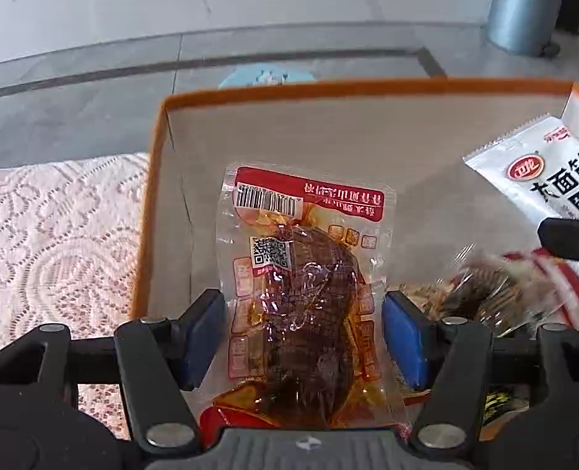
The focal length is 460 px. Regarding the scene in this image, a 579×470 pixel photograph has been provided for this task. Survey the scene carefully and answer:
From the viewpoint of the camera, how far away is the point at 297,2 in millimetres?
1391

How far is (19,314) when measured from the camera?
0.287m

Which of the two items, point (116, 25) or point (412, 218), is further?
point (116, 25)

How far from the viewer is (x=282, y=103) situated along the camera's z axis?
268mm

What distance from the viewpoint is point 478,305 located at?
0.738 feet

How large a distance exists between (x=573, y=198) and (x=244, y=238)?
0.140 meters

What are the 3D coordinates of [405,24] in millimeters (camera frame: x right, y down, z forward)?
(411, -742, 1477)

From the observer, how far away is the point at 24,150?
3.507ft

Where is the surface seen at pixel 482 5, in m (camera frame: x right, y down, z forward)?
(0.705, -0.829, 1.433)

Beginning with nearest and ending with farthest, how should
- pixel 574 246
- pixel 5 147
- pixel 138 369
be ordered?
pixel 138 369, pixel 574 246, pixel 5 147

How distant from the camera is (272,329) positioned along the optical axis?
0.462ft

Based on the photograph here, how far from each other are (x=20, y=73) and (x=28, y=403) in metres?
1.624

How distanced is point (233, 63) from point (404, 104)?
1128 millimetres

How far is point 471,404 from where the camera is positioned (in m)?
0.070

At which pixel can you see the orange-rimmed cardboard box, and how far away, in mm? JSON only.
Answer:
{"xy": [158, 173], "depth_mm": 230}

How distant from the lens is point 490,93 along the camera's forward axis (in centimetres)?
27.9

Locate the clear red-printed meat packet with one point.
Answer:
[306, 272]

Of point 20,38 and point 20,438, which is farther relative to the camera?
point 20,38

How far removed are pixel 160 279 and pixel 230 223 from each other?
0.058 metres
